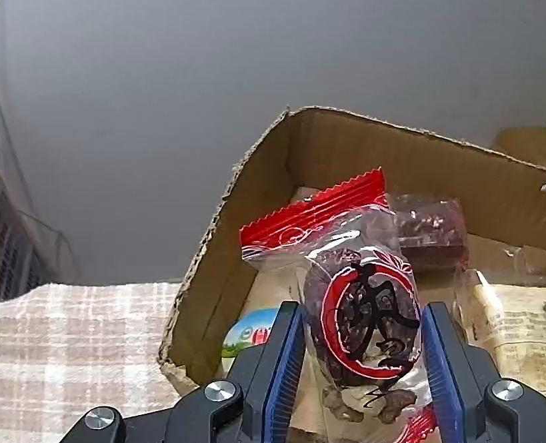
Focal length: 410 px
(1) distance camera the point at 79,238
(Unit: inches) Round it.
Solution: About 31 inches
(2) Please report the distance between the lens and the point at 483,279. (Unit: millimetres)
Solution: About 186 millimetres
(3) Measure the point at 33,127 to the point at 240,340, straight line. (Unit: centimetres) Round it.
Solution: About 58 centimetres
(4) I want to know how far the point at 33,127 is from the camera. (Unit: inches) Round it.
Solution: About 23 inches
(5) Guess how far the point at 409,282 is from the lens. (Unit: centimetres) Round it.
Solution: About 11 centimetres
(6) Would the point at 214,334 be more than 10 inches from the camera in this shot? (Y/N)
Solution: N
